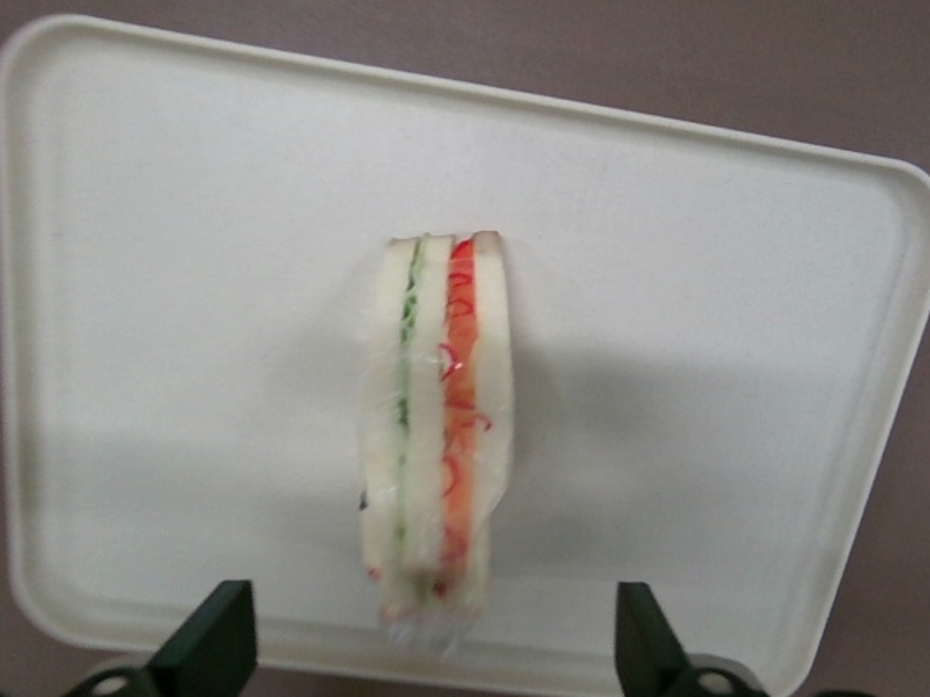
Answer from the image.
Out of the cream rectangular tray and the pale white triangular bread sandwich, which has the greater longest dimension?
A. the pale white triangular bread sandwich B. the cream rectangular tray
B.
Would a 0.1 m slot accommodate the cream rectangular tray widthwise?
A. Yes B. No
B.
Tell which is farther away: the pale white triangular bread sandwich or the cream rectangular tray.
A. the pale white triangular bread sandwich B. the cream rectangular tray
B.
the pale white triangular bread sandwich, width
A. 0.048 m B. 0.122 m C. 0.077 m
A.
